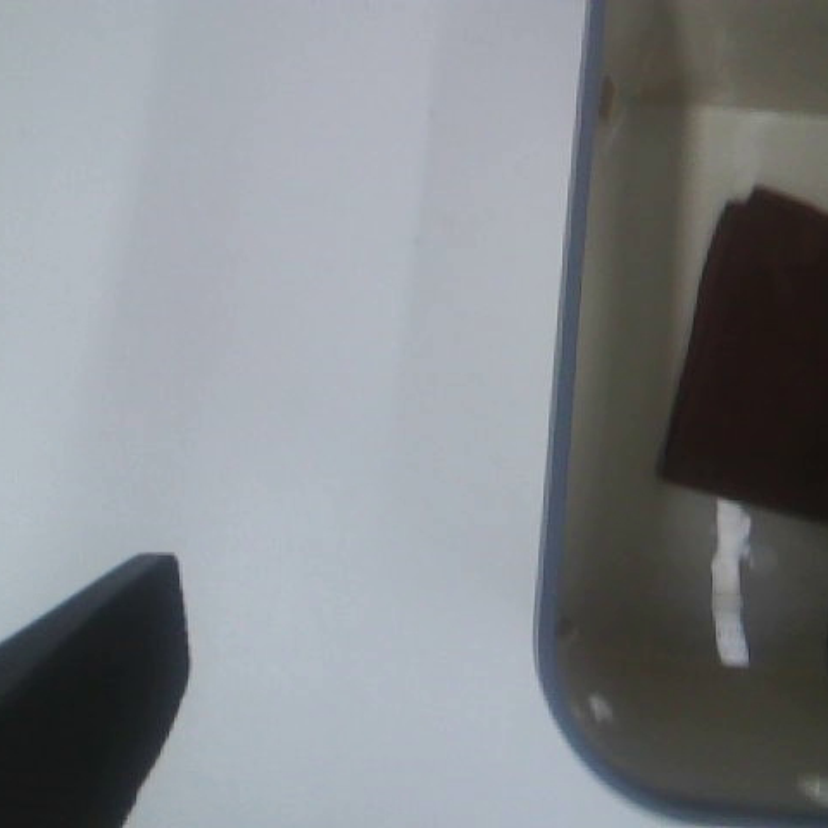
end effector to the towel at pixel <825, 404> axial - 31.8 cm.
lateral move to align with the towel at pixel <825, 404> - Right by 17.7 cm.
